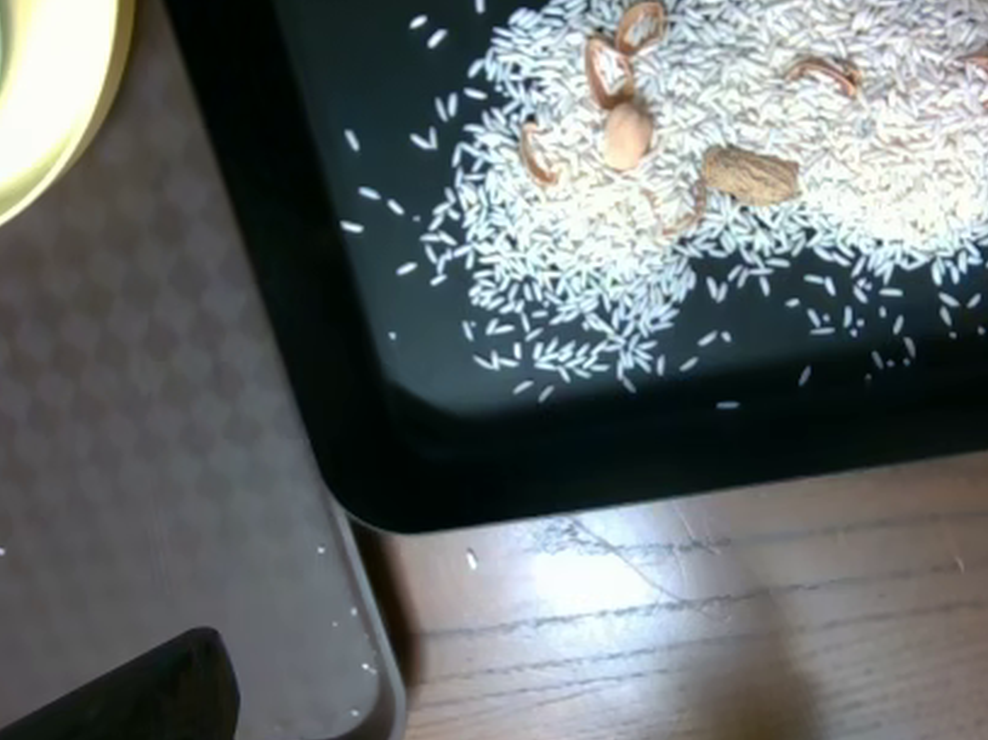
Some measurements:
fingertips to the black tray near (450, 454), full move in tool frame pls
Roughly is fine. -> Shift 0.05 metres to the left, 0.05 metres down and 0.16 metres forward.
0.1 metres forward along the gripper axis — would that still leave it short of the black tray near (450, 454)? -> yes
